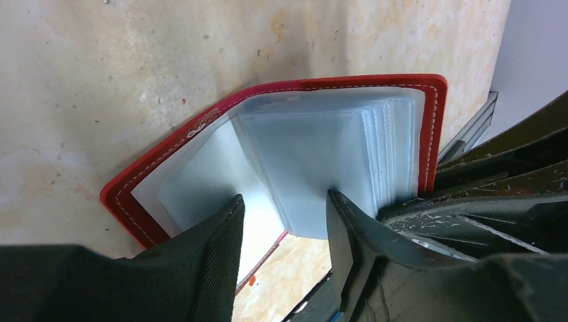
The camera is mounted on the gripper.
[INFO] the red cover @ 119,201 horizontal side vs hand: Left.
